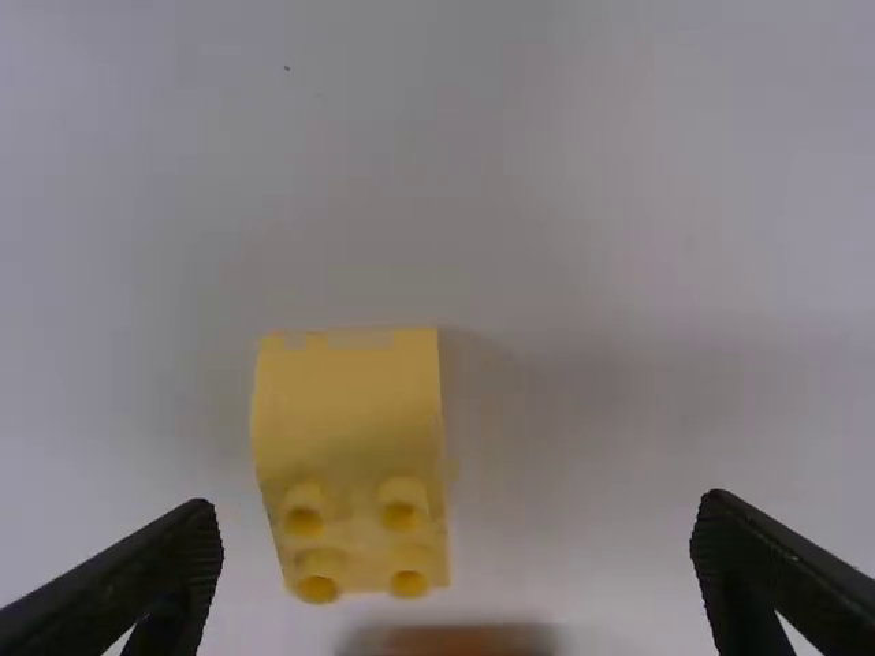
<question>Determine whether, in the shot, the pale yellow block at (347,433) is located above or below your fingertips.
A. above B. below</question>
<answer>A</answer>
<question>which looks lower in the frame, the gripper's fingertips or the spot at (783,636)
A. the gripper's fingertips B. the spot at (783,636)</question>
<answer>B</answer>
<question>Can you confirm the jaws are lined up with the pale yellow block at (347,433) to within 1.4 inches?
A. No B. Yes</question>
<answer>B</answer>
